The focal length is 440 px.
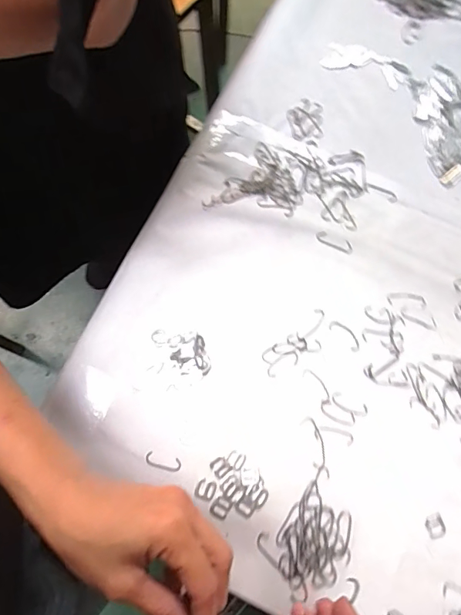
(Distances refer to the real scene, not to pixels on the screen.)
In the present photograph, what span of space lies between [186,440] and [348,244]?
11.00 inches

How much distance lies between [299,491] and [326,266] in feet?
0.78

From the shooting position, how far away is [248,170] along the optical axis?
0.52 metres

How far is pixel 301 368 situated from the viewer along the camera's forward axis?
1.509ft

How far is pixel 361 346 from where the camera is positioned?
1.537 ft

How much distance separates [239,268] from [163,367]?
0.14 meters

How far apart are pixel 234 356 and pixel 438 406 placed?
216 millimetres

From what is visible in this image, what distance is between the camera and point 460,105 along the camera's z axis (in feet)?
1.85

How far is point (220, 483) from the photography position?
42.7 centimetres

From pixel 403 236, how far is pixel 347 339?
144 mm

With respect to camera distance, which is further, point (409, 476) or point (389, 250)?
point (389, 250)

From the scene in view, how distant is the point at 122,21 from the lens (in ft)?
1.06

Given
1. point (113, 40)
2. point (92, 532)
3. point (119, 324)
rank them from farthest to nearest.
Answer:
point (119, 324)
point (113, 40)
point (92, 532)

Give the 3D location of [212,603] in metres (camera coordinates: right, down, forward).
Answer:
(-0.010, 0.170, 0.252)

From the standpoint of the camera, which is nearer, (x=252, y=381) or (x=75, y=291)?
(x=252, y=381)

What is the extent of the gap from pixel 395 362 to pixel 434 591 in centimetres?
21.3

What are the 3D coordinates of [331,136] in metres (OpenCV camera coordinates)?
(0.125, -0.212, 0.543)

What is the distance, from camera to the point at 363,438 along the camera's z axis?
44.1 cm

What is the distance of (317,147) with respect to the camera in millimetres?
536

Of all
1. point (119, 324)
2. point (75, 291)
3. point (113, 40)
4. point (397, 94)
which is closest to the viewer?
point (113, 40)

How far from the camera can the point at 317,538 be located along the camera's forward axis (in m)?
0.41

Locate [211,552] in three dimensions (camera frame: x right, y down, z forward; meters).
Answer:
(-0.011, 0.149, 0.266)

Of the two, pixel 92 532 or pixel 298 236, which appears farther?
pixel 298 236
